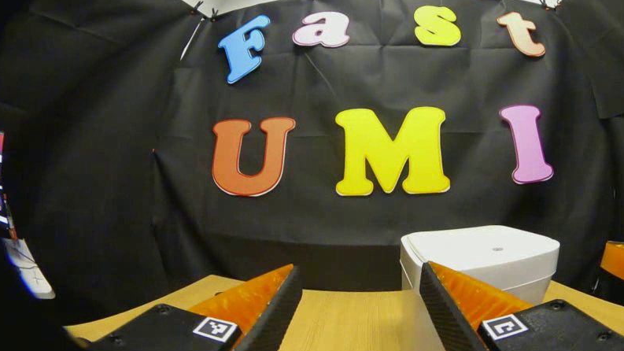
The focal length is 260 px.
how far is the point at (369, 56) from the point at (511, 1) in real life
Give it in centimetres. Answer: 74.7
Under 48 cm from the camera, the point at (162, 114)? (yes/no) Answer: no
I need to know: is the point at (378, 250) nearer the camera than the point at (181, 45) is? (yes/no) Answer: yes
how far away is the point at (511, 1) from the camera in this shot
Give it in centimetres. Answer: 54.1
i need the depth for the point at (369, 56)
Give it in centimetres. Answer: 70.5
Please report the distance between the lens and the point at (165, 141). Give it in centimetres. Answer: 79.0
Depth of the point at (436, 174) from the viewer, in centimetres? Answer: 61.1
Distance between the point at (378, 250) and the point at (165, 141) please
Give it in centimetres. Answer: 80.7
